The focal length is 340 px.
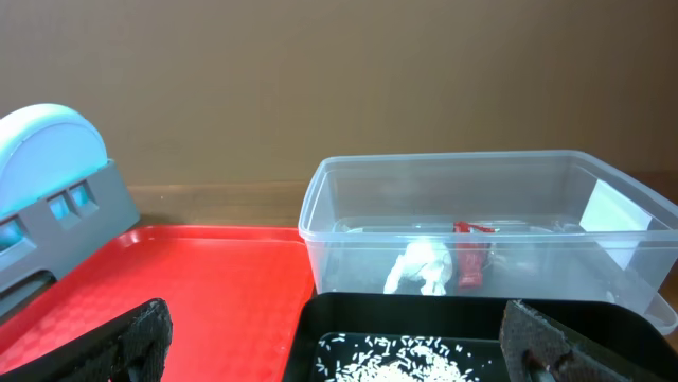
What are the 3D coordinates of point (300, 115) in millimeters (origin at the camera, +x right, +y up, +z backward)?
(-61, 128, -589)

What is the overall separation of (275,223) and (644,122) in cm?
59.2

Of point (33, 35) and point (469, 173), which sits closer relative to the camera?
point (469, 173)

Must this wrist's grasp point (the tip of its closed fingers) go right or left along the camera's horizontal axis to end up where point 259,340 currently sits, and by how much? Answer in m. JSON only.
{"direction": "left", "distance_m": 0.070}

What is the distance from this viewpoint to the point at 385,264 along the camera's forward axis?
0.941ft

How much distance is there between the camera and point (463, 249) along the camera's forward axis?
26.9cm

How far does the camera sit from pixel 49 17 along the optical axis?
0.56 metres

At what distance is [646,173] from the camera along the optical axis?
56.2 cm

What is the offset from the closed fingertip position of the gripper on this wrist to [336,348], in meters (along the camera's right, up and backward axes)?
(0.001, -0.104, -0.205)

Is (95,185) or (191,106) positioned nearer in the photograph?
(95,185)

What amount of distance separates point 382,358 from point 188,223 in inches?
14.44

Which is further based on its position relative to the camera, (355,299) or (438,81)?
(438,81)

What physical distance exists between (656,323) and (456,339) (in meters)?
0.17

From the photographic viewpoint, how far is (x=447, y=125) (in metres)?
0.57

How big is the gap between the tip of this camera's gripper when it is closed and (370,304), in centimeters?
22.3

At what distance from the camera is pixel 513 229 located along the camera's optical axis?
1.426ft

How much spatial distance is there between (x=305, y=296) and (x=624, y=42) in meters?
0.56

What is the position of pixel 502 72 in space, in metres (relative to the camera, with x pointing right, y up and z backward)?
(0.256, 0.180, -0.525)

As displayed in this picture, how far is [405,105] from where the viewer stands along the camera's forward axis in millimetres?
563

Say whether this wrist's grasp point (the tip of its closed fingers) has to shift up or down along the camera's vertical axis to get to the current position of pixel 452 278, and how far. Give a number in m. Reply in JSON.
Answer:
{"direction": "down", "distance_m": 0.039}

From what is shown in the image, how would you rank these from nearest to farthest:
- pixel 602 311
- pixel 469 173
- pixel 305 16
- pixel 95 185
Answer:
1. pixel 602 311
2. pixel 469 173
3. pixel 95 185
4. pixel 305 16

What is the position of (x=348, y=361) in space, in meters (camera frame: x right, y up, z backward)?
(0.010, -0.144, -0.288)

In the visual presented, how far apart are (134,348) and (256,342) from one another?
25.8cm

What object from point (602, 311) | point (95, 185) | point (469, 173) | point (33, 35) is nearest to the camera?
point (602, 311)

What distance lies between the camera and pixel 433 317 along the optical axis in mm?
300

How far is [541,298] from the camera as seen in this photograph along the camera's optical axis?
0.29 metres

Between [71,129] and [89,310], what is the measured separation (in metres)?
0.22
